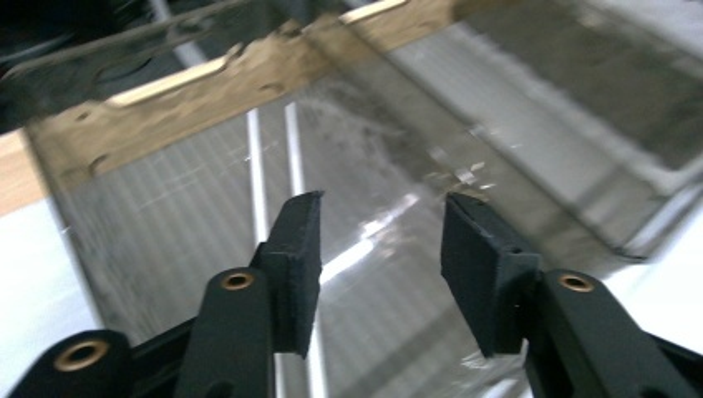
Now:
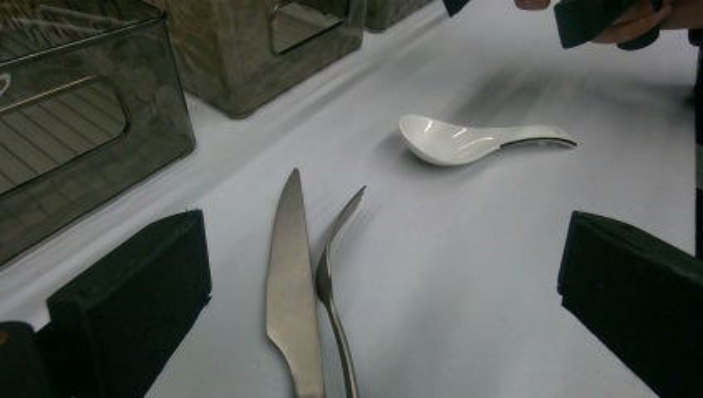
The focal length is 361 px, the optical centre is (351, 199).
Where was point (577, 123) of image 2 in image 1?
out of view
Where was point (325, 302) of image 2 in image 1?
out of view
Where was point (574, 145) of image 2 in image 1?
out of view
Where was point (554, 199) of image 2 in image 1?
out of view
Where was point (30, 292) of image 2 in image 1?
out of view
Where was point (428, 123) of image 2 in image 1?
out of view
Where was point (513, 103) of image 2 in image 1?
out of view
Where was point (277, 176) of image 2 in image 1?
out of view
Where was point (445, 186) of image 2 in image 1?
out of view
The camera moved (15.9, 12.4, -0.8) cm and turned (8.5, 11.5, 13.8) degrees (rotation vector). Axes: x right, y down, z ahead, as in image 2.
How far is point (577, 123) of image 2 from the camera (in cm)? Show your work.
Same point in image 1: out of view, so can't triangulate
Depth by eye ≈ 27.1 cm
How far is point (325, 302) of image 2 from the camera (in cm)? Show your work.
Same point in image 1: out of view, so can't triangulate
Depth by eye ≈ 15.6 cm
